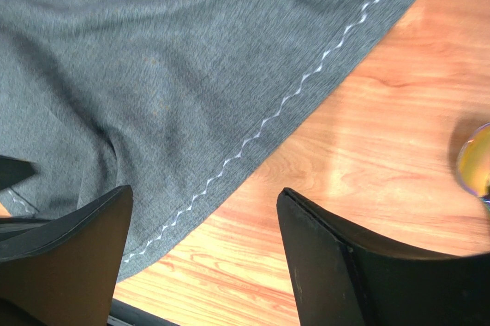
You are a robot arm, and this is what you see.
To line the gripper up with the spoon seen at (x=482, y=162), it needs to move 17.4 cm to the right.
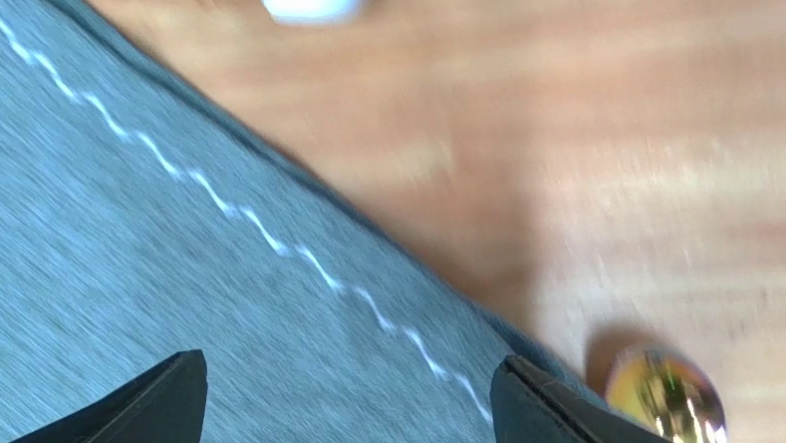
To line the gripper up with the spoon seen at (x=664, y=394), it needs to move 9.2 cm to the right.
